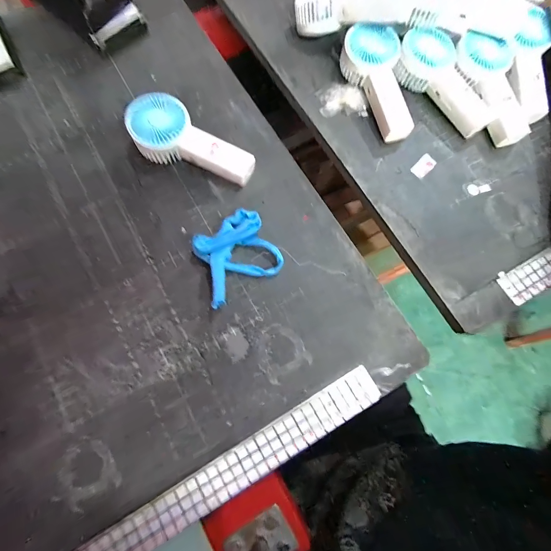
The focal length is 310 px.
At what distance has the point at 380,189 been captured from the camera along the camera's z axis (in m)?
0.347

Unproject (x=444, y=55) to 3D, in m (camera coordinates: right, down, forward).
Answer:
(0.197, -0.257, 0.358)

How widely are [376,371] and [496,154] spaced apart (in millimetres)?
293

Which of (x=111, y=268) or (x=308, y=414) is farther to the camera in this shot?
(x=111, y=268)

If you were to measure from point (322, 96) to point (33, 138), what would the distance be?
348mm

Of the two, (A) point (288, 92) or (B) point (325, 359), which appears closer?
(B) point (325, 359)

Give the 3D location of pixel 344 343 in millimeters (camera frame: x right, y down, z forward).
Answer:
(68, 68, 305)

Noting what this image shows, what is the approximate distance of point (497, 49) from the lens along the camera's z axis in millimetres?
355

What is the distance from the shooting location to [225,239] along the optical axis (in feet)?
1.029

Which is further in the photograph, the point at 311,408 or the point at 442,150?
the point at 442,150

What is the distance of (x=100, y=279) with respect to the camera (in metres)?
0.316

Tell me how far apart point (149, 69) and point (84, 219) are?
211 mm

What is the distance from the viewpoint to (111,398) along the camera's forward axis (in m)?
0.285

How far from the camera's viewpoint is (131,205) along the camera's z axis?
340 millimetres

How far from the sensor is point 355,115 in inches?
14.46

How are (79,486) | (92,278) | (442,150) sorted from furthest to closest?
(442,150)
(92,278)
(79,486)

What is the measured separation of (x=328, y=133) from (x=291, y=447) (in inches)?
13.44

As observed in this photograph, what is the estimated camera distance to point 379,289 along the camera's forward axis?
317 mm

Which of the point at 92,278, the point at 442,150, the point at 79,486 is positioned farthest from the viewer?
the point at 442,150

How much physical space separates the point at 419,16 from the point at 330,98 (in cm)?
12.3

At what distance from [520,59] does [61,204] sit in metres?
0.551

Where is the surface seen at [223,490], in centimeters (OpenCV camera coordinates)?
(-4.6, 18.9, 26.9)

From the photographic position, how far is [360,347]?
0.304 metres
